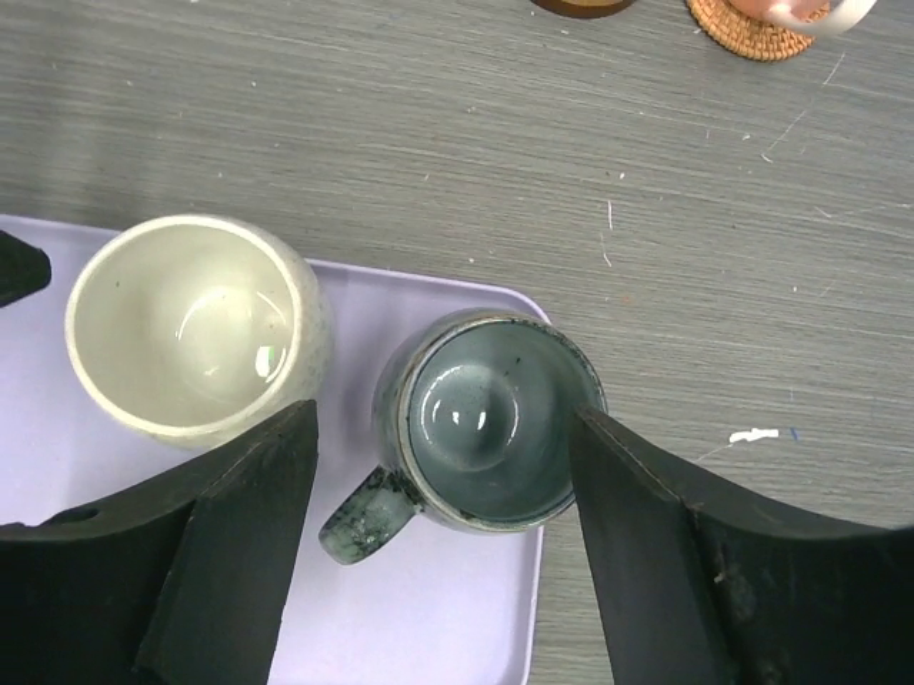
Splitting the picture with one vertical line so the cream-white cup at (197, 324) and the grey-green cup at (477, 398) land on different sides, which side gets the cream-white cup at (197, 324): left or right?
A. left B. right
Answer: A.
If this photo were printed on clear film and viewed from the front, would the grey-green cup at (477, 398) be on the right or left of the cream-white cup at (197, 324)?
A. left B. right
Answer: B.
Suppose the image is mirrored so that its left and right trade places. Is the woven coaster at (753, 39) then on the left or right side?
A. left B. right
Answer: A.
